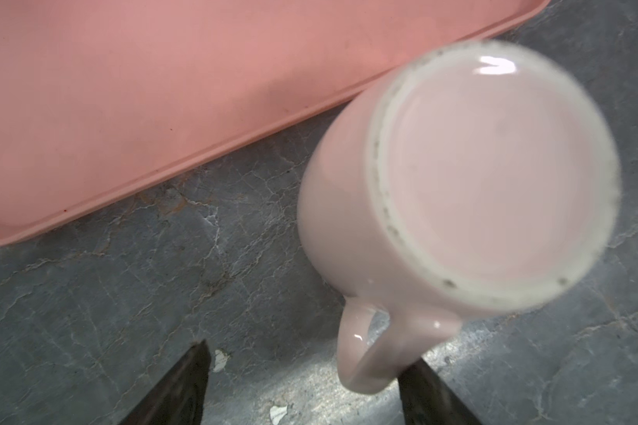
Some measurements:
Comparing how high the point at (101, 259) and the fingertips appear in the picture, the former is higher.
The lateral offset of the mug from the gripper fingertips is 3.3 cm right.
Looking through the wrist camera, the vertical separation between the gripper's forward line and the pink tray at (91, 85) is 8.0 cm up.
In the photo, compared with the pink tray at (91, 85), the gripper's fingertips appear lower.
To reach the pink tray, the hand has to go left.
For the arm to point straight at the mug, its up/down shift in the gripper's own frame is 6.5 cm up.
